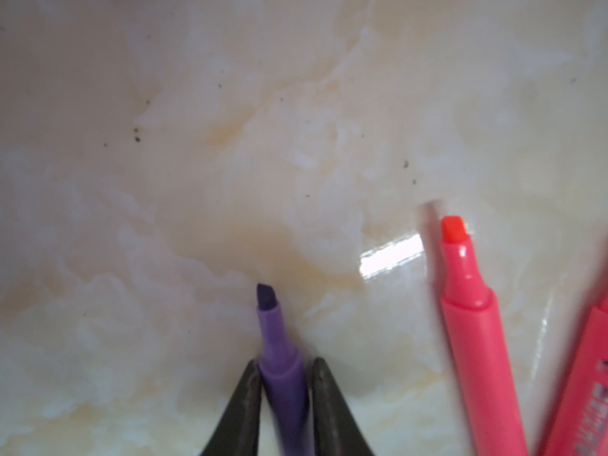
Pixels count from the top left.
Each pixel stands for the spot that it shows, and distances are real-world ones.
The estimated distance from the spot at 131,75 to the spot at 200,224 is 4.4 cm.
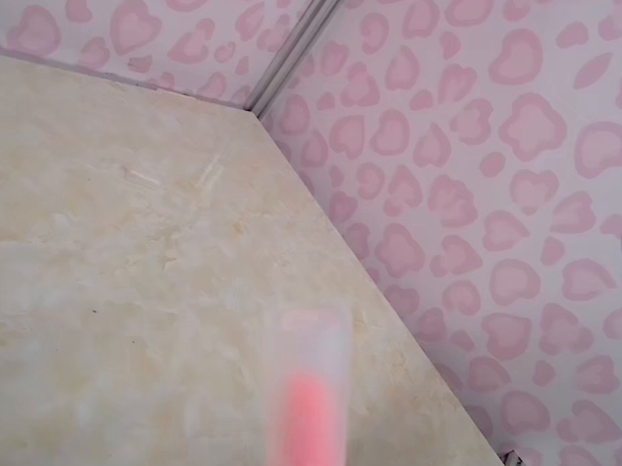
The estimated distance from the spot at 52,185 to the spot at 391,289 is 55.5 cm.
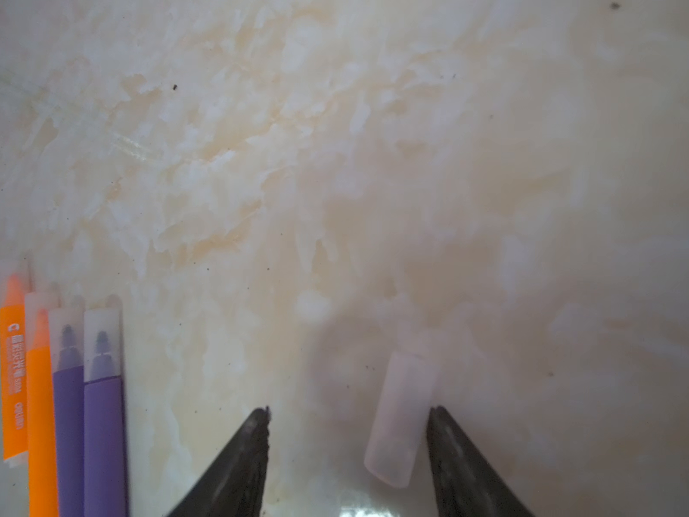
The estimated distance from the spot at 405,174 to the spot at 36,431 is 24.1 cm.
